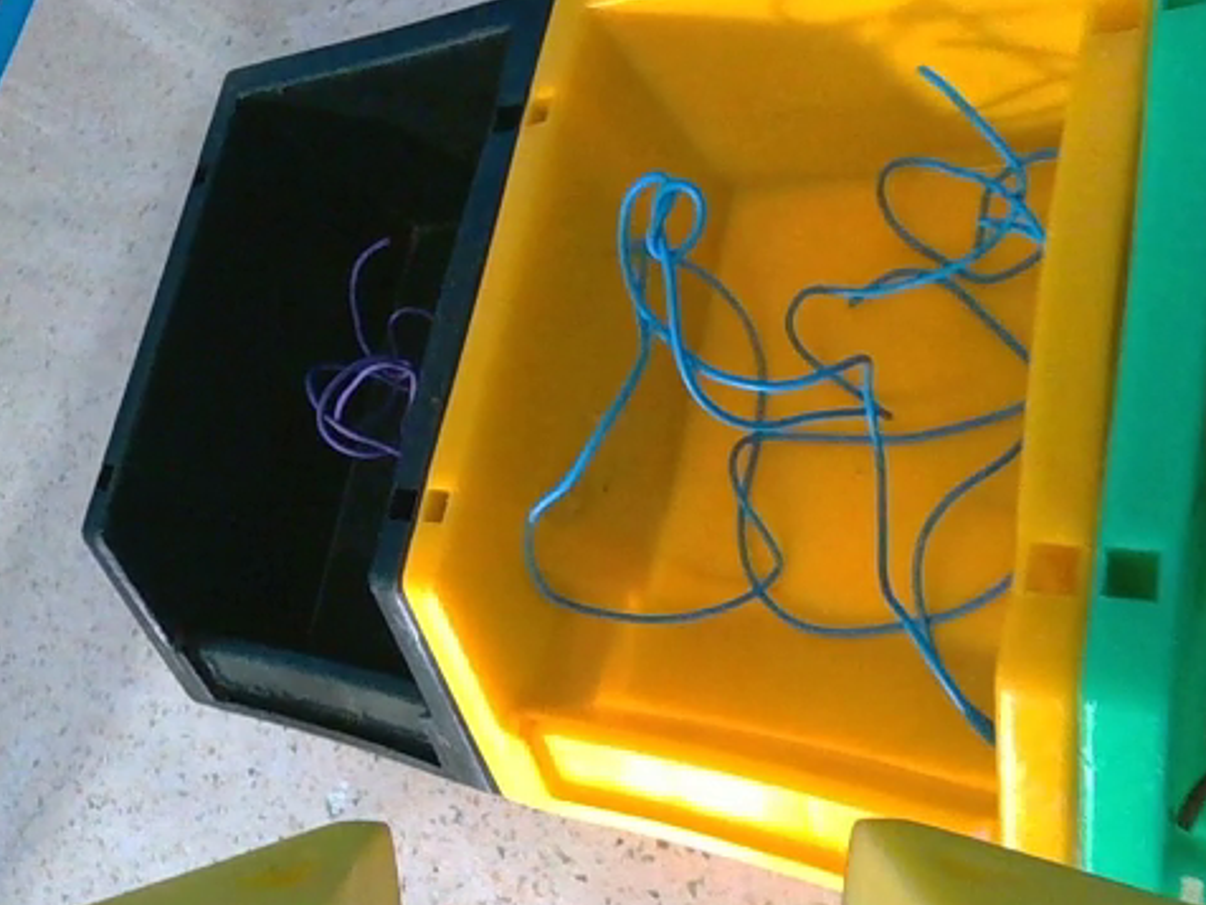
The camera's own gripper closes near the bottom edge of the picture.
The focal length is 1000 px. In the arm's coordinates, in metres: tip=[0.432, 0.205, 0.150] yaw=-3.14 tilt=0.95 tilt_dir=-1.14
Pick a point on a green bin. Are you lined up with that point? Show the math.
Green bin: at (1146, 391)
Spot straight below the gripper: (945, 878)
Gap right in the image ≈ 0.052 m
Gap up in the image ≈ 0.060 m
Image right, in the arm's axes = (cos(yaw), sin(yaw)) = (cos(-3.14), sin(-3.14)) = (-1.000, -0.002)
Image up, in the arm's axes = (-sin(yaw), cos(yaw)) = (0.002, -1.000)
Move = gap right · image right + gap up · image up = 0.052 · (-1.000, -0.002) + 0.060 · (0.002, -1.000) = (-0.052, -0.060) m
New position = tip + move = (0.432, 0.205) + (-0.052, -0.060) = (0.380, 0.145) m
Distance to move = √((-0.052)² + (-0.060)²) = 0.079 m
Lined up (within 0.02 m)? 0.079 ≥ 0.02, so no
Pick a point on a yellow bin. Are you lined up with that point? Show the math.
Yellow bin: at (806, 36)
Spot straight below the gripper: (945, 878)
Gap right in the image ≈ 0.006 m (as if seen from straight overhead; perspective puts the point's pixel left of the landing spot)
Gap up in the image ≈ 0.163 m
Image right, in the arm's axes = (cos(yaw), sin(yaw)) = (cos(-3.14), sin(-3.14)) = (-1.000, -0.002)
Image up, in the arm's axes = (-sin(yaw), cos(yaw)) = (0.002, -1.000)
Move = gap right · image right + gap up · image up = 0.006 · (-1.000, -0.002) + 0.163 · (0.002, -1.000) = (-0.006, -0.163) m
New position = tip + move = (0.432, 0.205) + (-0.006, -0.163) = (0.426, 0.042) m
Distance to move = √((-0.006)² + (-0.163)²) = 0.163 m
Lined up (within 0.02 m)? 0.163 ≥ 0.02, so no
